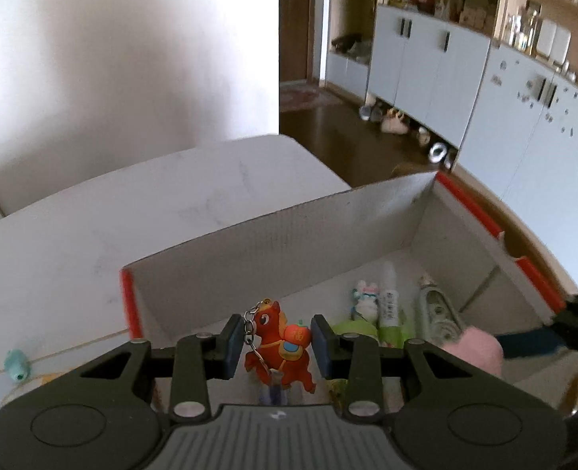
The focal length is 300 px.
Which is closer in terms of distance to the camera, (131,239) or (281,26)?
(131,239)

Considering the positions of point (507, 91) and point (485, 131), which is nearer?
point (507, 91)

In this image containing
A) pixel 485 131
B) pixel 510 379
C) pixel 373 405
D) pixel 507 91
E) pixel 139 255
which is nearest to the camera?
pixel 373 405

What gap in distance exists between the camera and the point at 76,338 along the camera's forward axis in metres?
0.24

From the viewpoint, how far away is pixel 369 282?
0.972 ft

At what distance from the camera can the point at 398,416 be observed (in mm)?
53

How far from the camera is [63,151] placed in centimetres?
84.8

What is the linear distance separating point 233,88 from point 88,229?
909mm

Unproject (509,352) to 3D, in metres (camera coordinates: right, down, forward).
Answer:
(0.143, 0.073, 0.142)

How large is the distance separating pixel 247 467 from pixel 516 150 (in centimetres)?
187.9

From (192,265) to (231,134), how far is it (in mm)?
1098

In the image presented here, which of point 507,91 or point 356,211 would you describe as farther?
point 507,91

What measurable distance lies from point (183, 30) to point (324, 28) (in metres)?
2.06

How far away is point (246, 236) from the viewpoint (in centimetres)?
20.9

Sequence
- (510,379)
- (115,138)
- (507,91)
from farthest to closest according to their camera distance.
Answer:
(507,91), (115,138), (510,379)

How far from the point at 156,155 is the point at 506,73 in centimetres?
182.7

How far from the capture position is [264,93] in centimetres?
112.7

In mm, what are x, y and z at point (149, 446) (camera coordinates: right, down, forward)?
(-27, 41, 43)

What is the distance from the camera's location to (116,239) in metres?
0.33

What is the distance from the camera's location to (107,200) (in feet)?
1.24

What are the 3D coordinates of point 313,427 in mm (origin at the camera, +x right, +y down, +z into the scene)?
(5, 39, 52)

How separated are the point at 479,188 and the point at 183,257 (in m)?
1.97

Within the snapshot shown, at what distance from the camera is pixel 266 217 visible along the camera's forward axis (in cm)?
20.6
